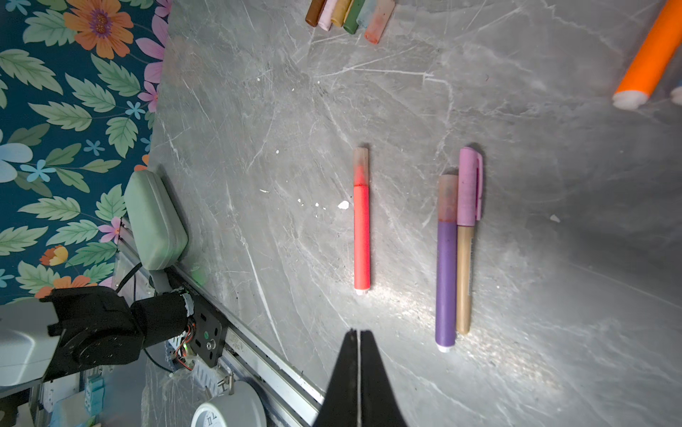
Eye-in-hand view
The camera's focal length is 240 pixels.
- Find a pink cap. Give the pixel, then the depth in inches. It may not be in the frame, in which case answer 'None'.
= (469,187), 7.4 inches
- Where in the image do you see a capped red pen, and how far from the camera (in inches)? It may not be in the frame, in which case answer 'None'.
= (361,228), 9.1 inches
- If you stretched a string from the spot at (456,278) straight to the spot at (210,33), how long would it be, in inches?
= 19.4
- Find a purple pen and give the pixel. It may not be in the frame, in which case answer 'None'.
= (447,266)
